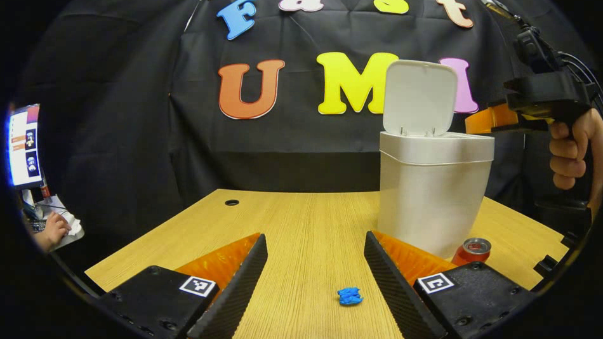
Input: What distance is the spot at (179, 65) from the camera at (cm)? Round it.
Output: 69 centimeters
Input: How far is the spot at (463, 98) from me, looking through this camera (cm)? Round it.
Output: 59 centimeters
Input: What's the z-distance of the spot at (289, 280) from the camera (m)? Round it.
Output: 0.31 meters
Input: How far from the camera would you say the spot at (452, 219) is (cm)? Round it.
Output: 26 centimeters
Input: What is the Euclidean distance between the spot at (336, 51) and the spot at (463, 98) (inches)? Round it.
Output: 23 inches
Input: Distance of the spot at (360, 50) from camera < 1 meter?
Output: Yes
